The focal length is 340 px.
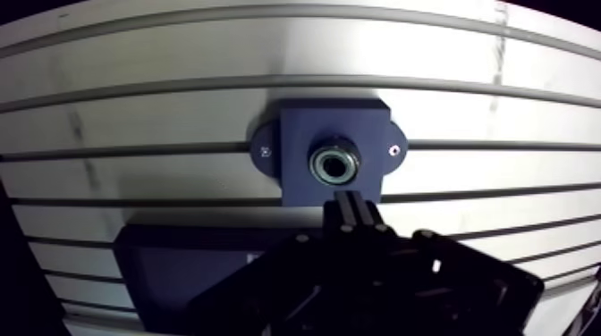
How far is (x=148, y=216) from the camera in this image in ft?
0.94

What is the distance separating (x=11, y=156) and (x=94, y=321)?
228 millimetres

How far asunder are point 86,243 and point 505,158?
0.42m

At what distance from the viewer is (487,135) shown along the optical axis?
258 millimetres

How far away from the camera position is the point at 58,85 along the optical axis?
22.5 centimetres

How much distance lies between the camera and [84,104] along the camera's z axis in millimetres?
235

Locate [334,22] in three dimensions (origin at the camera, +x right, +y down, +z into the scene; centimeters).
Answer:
(3.2, -10.1, 21.7)

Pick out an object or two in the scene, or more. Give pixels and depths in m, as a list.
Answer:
- dark blue housing (331, 152): 0.225 m
- slotted table (134, 107): 0.239 m

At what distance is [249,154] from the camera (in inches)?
9.89

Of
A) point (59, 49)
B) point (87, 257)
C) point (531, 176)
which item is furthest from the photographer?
point (87, 257)

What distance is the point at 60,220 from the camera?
287 mm

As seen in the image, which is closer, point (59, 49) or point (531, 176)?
point (59, 49)

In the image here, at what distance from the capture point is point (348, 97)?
0.24 m

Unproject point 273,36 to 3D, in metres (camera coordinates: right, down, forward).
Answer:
(-0.010, -0.092, 0.220)

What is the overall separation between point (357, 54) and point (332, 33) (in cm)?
2.3

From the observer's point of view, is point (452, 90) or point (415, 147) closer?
point (452, 90)

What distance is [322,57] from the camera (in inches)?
8.96

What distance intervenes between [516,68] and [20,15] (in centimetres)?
41.3
